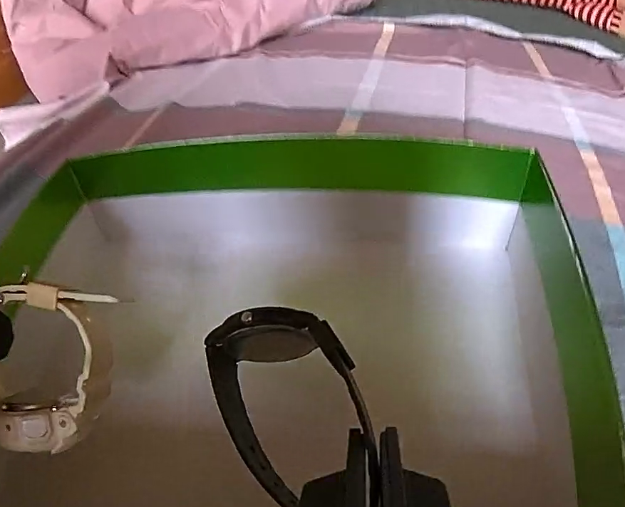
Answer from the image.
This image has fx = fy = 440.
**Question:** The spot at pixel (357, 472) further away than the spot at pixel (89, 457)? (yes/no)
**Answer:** No

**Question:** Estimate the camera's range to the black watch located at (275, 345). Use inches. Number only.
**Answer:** 4.9

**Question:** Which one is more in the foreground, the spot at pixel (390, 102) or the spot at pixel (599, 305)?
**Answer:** spot at pixel (599, 305)

